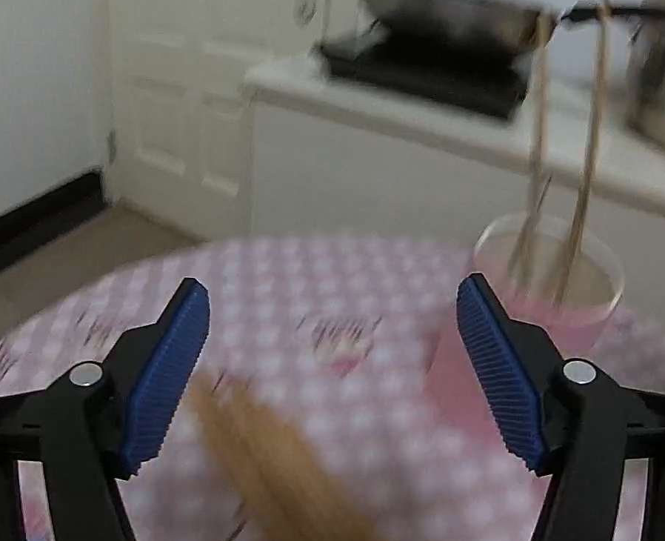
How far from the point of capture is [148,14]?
1.130 m

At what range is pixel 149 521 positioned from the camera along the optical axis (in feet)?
0.621

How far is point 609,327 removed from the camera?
33.1 cm

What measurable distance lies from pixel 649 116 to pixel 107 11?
1509 mm

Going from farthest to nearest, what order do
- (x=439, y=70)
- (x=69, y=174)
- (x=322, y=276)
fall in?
(x=69, y=174)
(x=439, y=70)
(x=322, y=276)

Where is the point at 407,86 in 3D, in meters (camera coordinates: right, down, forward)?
(0.091, -0.218, 0.514)

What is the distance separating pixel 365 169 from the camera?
0.537m

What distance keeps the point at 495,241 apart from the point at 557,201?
28.1 cm

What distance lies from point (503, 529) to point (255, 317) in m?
0.209

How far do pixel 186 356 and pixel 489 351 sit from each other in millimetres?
69

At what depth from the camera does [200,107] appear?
1.225 meters

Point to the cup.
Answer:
(541, 301)

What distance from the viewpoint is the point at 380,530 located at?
20.3 centimetres

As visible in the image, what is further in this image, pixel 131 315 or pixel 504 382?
pixel 131 315

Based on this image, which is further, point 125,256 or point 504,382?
point 125,256

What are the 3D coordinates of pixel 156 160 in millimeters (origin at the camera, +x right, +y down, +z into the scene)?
(-590, -348, 1424)

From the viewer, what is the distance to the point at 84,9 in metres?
1.185

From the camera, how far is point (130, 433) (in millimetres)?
72
